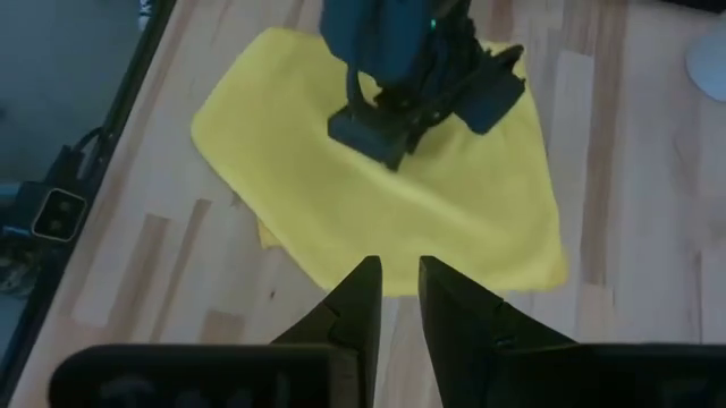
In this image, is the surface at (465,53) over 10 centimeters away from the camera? Yes
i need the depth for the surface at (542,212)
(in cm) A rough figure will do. Close to 39 centimeters.
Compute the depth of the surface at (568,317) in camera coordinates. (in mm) 365 millimeters from the camera.
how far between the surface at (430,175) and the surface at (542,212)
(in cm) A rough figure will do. I'd say 12 centimeters.
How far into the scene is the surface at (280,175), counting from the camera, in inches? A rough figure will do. Looks like 15 inches.
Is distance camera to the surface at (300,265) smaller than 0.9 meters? Yes
